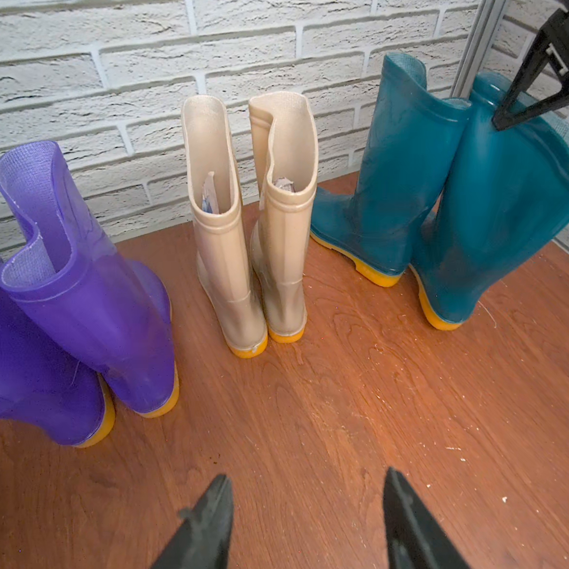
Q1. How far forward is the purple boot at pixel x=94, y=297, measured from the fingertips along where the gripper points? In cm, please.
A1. about 13.7 cm

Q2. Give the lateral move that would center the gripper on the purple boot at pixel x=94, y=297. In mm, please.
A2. left: 149 mm

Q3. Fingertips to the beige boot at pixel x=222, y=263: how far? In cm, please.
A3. about 21.8 cm

